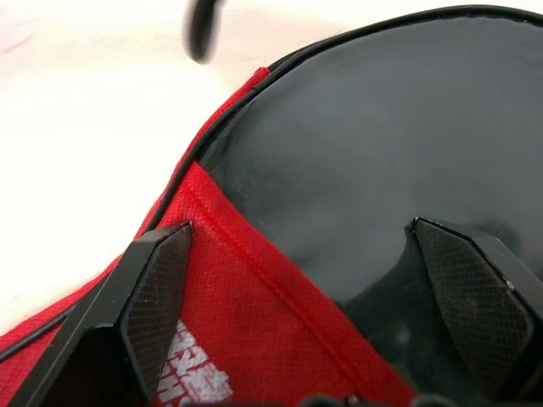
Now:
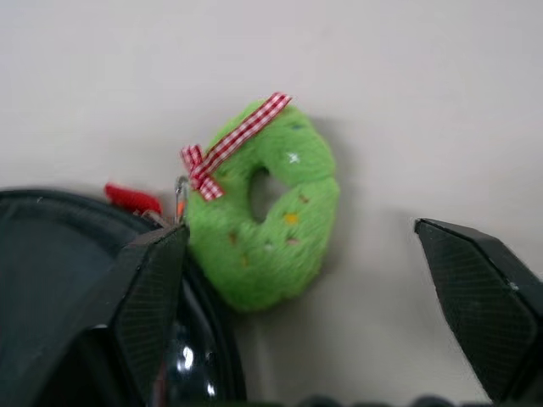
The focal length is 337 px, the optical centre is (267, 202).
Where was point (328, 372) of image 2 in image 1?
out of view
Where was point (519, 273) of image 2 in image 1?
on the gripper
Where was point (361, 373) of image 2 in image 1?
out of view
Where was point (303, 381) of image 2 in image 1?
out of view
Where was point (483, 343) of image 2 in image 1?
on the gripper
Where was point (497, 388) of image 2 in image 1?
on the gripper
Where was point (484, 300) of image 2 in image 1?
on the gripper
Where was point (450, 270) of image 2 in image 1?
on the gripper
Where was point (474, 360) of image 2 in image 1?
on the gripper
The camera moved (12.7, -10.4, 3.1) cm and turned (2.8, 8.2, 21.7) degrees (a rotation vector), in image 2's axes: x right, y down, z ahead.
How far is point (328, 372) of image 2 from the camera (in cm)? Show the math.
Same point in image 1: out of view, so can't triangulate
Depth by eye ≈ 10.6 cm
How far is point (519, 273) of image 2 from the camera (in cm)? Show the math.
Same point in image 1: it moves with the camera, so can't triangulate
Depth by eye ≈ 6.6 cm
